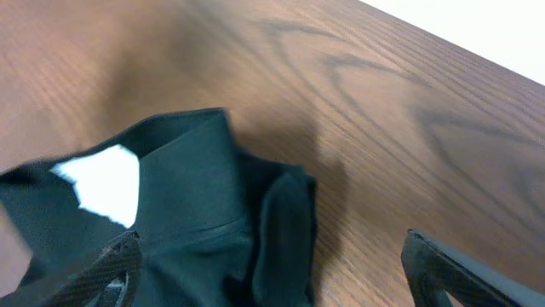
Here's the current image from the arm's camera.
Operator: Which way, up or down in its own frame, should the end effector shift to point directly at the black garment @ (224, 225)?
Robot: down
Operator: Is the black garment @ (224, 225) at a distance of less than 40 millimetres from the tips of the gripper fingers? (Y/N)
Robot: N
